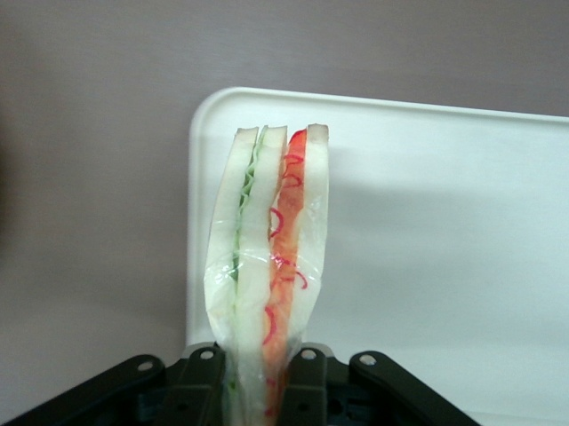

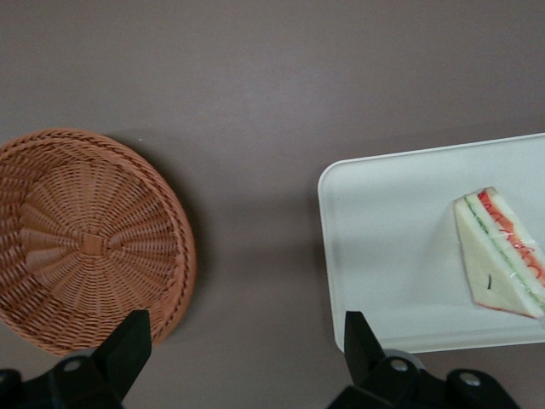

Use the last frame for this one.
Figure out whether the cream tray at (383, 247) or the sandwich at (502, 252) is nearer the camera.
sandwich
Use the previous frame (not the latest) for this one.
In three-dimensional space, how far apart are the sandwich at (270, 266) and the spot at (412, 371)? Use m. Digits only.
0.216
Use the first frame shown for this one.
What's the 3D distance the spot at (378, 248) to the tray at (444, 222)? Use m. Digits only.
0.051
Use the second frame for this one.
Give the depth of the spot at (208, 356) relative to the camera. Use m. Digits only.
0.469
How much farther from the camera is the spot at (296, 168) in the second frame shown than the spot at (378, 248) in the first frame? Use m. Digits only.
0.147
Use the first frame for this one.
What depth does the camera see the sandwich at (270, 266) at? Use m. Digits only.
0.137
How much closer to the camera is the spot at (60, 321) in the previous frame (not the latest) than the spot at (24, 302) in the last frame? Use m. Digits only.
0.144
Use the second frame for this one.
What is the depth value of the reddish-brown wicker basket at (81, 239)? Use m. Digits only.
0.434
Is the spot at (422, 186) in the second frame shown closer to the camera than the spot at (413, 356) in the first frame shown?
no
